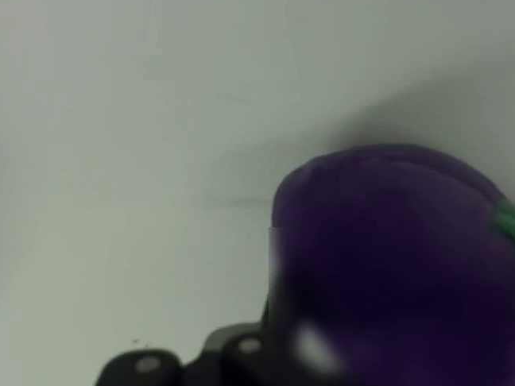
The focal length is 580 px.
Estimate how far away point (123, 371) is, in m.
0.106
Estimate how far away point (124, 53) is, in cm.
21.7
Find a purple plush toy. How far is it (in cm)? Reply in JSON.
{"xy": [423, 264], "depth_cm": 14.6}
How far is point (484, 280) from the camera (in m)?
0.146
